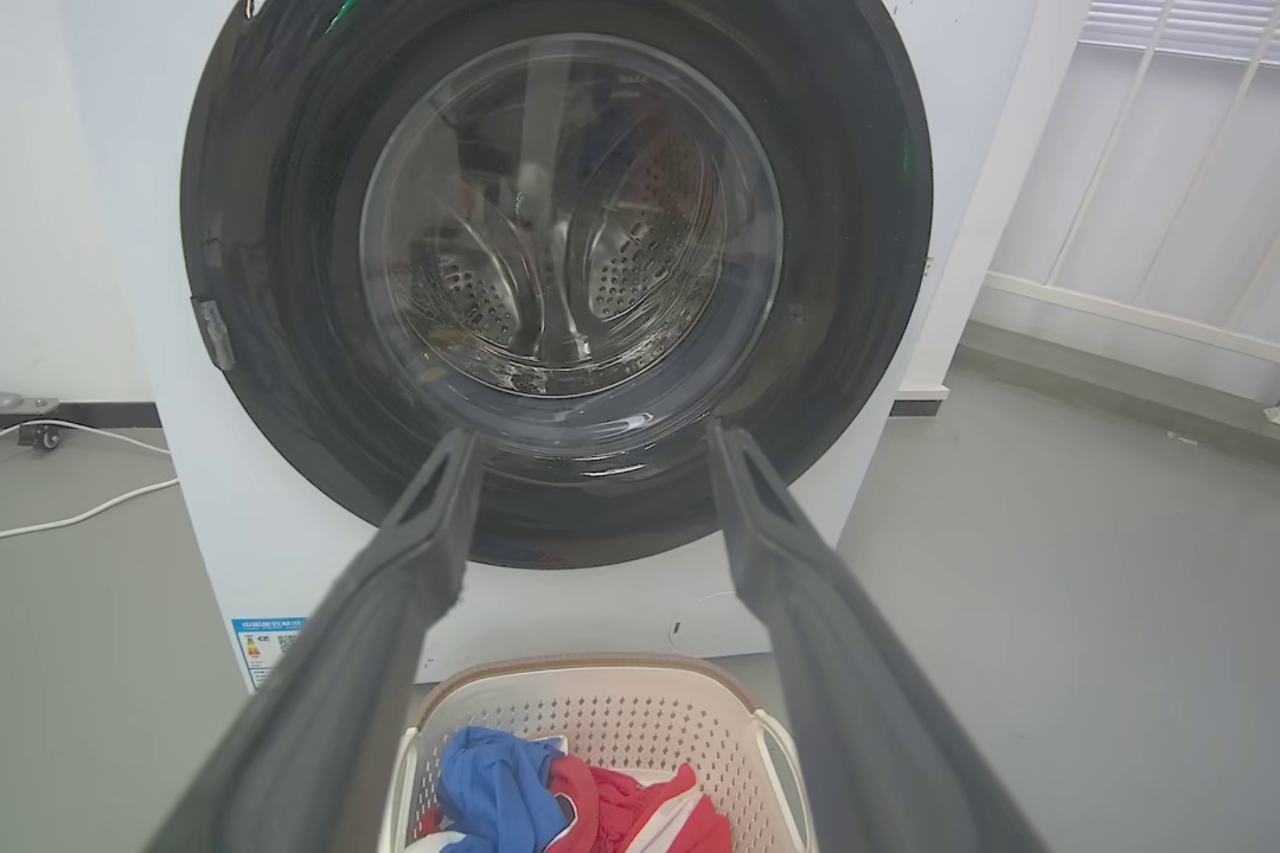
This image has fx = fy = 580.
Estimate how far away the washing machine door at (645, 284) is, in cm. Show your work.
Real span: about 48.5 cm
Edge pixels: (190, 284), (915, 284)
Apparent span = 915 - 190 = 725 px
Depth = focal length * real span / apparent span = 580 * 48.5 / 725 = 38.8 cm
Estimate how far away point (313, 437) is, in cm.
41.5
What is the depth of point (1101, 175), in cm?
149.8
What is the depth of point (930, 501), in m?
1.052
